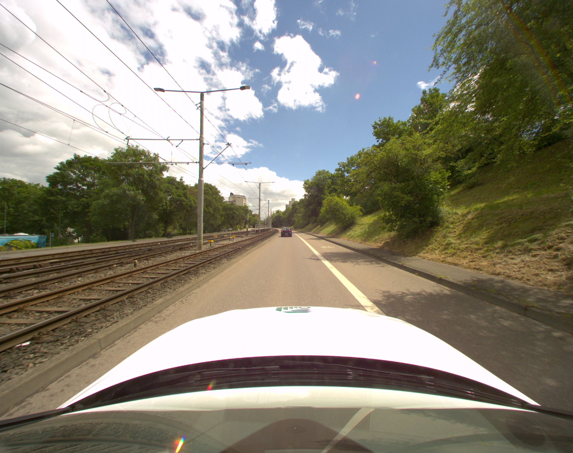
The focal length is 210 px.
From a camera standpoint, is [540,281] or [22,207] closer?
[540,281]

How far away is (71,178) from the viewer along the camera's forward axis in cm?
2880

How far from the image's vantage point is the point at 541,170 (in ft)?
40.7

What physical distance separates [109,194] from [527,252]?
2871 centimetres

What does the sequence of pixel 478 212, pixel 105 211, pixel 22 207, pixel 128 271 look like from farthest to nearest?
pixel 22 207 → pixel 105 211 → pixel 478 212 → pixel 128 271

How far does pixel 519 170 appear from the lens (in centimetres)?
1444

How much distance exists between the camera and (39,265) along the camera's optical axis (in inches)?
302

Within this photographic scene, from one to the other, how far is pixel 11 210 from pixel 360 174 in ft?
245

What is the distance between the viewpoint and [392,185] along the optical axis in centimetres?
1137

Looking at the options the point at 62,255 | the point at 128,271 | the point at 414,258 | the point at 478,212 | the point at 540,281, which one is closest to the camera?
the point at 540,281

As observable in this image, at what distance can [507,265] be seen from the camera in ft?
19.2

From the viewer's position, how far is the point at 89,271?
6997 millimetres

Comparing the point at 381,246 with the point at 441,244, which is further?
the point at 381,246

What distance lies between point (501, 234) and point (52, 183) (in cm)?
4440

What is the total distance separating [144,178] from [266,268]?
2201 cm

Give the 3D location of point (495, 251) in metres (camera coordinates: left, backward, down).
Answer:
(-6.45, -6.75, 0.80)

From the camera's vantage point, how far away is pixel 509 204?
8.36 metres

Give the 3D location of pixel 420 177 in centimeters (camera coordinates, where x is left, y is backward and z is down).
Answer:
(-708, -1171, -258)

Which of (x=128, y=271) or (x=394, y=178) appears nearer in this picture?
(x=128, y=271)

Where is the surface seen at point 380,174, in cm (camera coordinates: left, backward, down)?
(-584, -1390, -323)

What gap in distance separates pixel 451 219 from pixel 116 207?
27.2 m

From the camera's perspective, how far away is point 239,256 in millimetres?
10344

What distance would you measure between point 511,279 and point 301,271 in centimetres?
555
